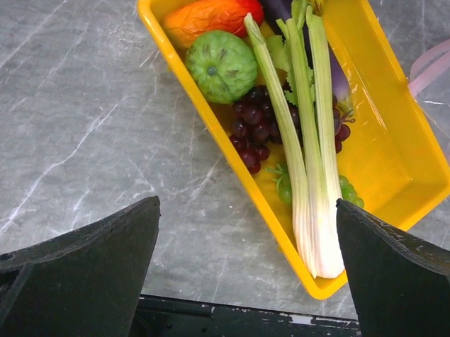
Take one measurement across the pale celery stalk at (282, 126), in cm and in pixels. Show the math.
Actual span ≈ 26.9 cm
Edge pixels: (259, 28), (316, 271)
Span in the image = sqrt((316 - 259)^2 + (271 - 28)^2) = 250 px
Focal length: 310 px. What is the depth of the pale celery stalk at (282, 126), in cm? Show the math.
Depth = focal length * actual span / span in the image = 310 * 26.9 / 250 = 33.4 cm
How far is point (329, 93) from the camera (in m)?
0.317
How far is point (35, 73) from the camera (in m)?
0.315
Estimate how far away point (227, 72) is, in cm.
29.2
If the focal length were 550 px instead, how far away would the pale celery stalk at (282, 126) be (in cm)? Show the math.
Depth = focal length * actual span / span in the image = 550 * 26.9 / 250 = 59.2 cm
